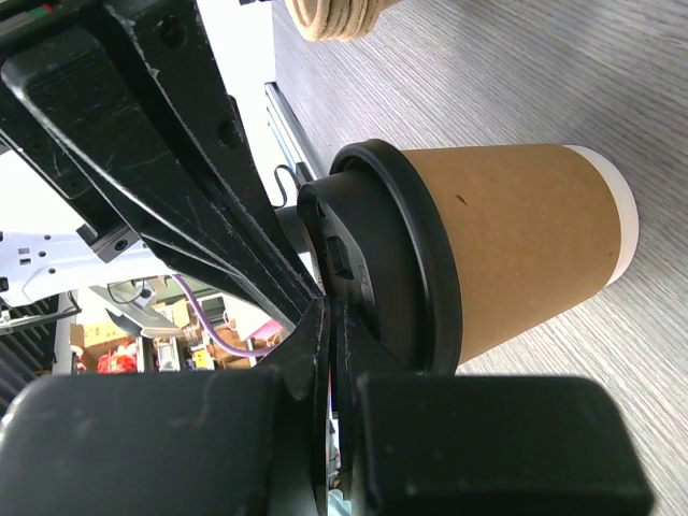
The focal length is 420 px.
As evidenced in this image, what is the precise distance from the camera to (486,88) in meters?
0.204

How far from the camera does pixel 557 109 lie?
16.8 centimetres

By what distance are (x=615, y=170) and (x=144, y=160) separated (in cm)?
15.7

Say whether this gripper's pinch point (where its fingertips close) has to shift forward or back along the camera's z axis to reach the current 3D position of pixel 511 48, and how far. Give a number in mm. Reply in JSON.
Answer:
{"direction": "forward", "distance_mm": 33}

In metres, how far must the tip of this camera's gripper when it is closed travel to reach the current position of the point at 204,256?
0.054

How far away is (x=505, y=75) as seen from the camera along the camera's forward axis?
0.190 metres

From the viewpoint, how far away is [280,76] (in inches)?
23.80

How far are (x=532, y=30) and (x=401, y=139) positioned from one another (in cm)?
13.6

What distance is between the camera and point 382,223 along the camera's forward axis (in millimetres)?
117

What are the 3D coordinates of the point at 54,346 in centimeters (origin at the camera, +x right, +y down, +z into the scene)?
(-263.2, 80.5, 376.4)

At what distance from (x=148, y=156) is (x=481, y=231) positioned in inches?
3.85

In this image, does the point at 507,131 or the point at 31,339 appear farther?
the point at 31,339

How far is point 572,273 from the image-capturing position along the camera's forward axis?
0.134 m

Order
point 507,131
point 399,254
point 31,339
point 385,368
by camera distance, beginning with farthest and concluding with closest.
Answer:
point 31,339 > point 507,131 > point 399,254 > point 385,368

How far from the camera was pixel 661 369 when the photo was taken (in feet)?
0.496

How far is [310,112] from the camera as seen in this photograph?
50.4cm

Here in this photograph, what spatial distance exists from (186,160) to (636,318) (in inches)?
6.68

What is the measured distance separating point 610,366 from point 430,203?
0.121 metres

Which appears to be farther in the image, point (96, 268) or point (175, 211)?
point (96, 268)

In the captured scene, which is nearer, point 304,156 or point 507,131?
point 507,131

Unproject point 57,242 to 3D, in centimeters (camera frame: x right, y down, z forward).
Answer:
(-27.6, -1.5, 39.9)

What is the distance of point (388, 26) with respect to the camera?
0.280 meters

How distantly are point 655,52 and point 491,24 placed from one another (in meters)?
0.080

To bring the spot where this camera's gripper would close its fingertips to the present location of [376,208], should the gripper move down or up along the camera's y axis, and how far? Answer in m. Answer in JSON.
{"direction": "up", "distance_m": 0.032}

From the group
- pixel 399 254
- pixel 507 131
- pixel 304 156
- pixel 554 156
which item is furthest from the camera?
pixel 304 156

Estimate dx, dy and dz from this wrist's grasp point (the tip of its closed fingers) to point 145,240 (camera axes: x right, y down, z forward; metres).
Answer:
(-0.077, -0.025, 0.018)

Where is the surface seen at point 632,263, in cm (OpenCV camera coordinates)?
(10.5, 0.2, 15.2)
